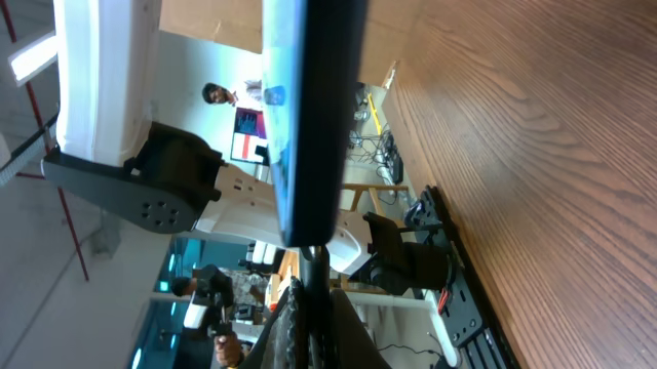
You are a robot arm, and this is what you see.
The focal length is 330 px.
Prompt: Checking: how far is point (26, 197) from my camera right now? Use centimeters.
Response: about 338.4 centimeters

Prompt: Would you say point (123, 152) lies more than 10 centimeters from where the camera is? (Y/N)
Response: Y

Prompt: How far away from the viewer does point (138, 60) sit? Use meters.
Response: about 0.243 meters

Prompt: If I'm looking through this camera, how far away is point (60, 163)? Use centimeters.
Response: about 26.9 centimeters

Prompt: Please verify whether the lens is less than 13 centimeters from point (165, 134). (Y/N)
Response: N

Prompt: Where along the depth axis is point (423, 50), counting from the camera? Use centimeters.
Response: about 71.9 centimeters

